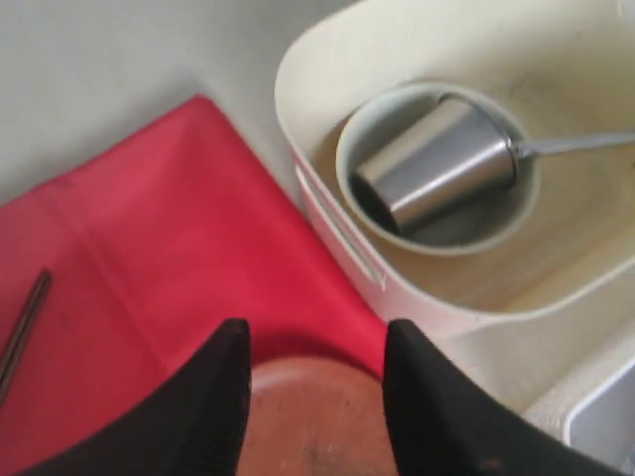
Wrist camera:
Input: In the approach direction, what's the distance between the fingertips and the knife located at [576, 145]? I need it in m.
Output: 0.263
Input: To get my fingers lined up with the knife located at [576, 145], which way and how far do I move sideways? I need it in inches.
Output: right by 7.9
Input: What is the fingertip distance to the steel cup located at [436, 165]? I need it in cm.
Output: 20.4
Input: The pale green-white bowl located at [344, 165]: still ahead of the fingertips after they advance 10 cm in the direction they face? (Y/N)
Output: Y.
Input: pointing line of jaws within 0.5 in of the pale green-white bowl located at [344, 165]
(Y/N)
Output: N.
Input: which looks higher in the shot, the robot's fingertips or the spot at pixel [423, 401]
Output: The robot's fingertips.
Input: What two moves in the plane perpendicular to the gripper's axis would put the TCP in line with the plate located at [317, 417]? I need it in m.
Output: right by 0.004 / down by 0.148
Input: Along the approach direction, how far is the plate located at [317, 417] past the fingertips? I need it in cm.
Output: 13.9
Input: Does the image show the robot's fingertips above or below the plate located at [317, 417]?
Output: Above.
